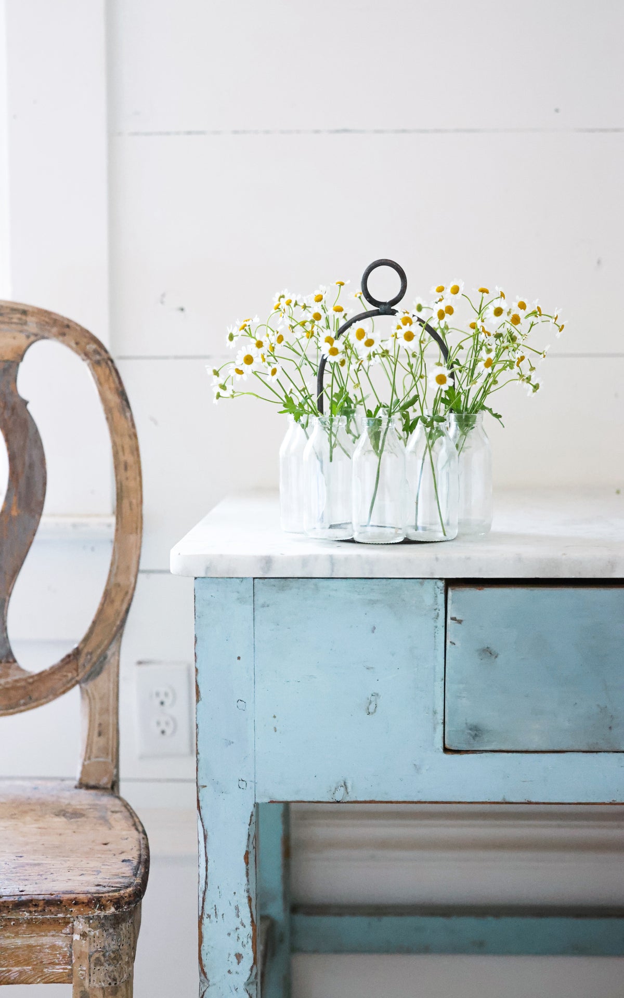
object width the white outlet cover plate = 0.2 feet
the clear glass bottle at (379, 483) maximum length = 0.4 feet
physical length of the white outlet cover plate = 0.4 feet
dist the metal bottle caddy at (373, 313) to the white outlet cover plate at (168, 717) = 2.3 feet
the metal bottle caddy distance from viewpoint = 4.1 feet
